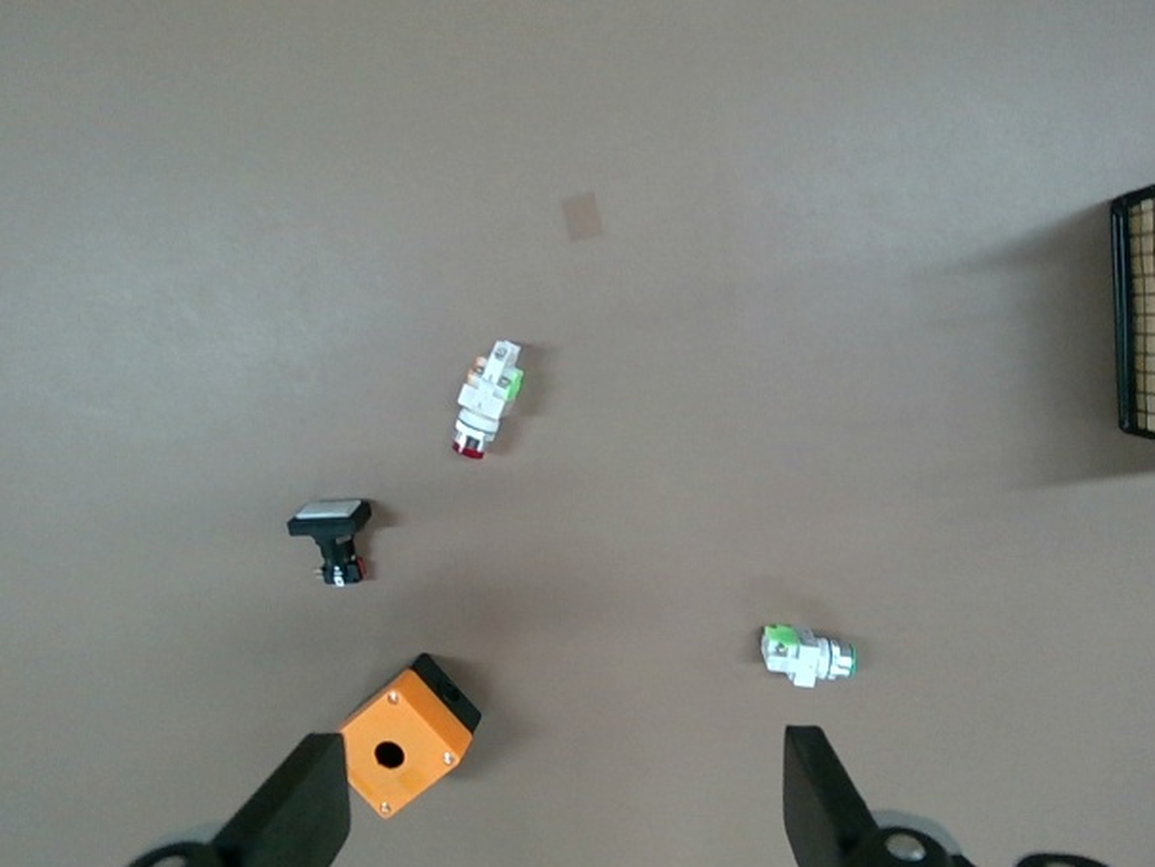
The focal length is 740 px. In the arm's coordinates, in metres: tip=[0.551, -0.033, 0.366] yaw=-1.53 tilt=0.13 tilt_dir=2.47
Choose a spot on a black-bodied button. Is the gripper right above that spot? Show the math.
Black-bodied button: pixel (336, 535)
Where the gripper would land: (646, 456)
Gap right in the picture ≈ -0.219 m
Gap up in the picture ≈ -0.049 m
Picture right, in the arm's axes = (cos(yaw), sin(yaw)) = (cos(-1.53), sin(-1.53)) = (0.041, -0.999)
Picture up, in the arm's axes = (-sin(yaw), cos(yaw)) = (0.999, 0.041)
Move = gap right × picture right + gap up × picture up = -0.219 × (0.041, -0.999) + (-0.049) × (0.999, 0.041) = (-0.058, 0.217) m
Target = tip + move = (0.551, -0.033) + (-0.058, 0.217) = (0.493, 0.184) m
Distance to move = √((-0.058)² + 0.217²) = 0.225 m
Lined up (within 0.02 m)? 0.225 ≥ 0.02, so no
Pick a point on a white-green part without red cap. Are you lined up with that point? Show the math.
White-green part without red cap: pixel (808, 655)
Where the gripper would land: (646, 456)
Gap right in the picture ≈ 0.112 m
Gap up in the picture ≈ -0.135 m
Picture right, in the arm's axes = (cos(yaw), sin(yaw)) = (cos(-1.53), sin(-1.53)) = (0.041, -0.999)
Picture up, in the arm's axes = (-sin(yaw), cos(yaw)) = (0.999, 0.041)
Move = gap right × picture right + gap up × picture up = 0.112 × (0.041, -0.999) + (-0.135) × (0.999, 0.041) = (-0.130, -0.117) m
Target = tip + move = (0.551, -0.033) + (-0.130, -0.117) = (0.421, -0.150) m
Distance to move = √((-0.130)² + (-0.117)²) = 0.175 m
Lined up (within 0.02 m)? 0.175 ≥ 0.02, so no
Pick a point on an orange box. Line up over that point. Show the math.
Orange box: pixel (409, 736)
Where the gripper would land: (646, 456)
Gap right in the picture ≈ -0.166 m
Gap up in the picture ≈ -0.185 m
Picture right, in the arm's axes = (cos(yaw), sin(yaw)) = (cos(-1.53), sin(-1.53)) = (0.041, -0.999)
Picture up, in the arm's axes = (-sin(yaw), cos(yaw)) = (0.999, 0.041)
Move = gap right × picture right + gap up × picture up = -0.166 × (0.041, -0.999) + (-0.185) × (0.999, 0.041) = (-0.192, 0.158) m
Target = tip + move = (0.551, -0.033) + (-0.192, 0.158) = (0.359, 0.125) m
Distance to move = √((-0.192)² + 0.158²) = 0.249 m
Lined up to begin with (within 0.02 m)? 0.249 ≥ 0.02, so no
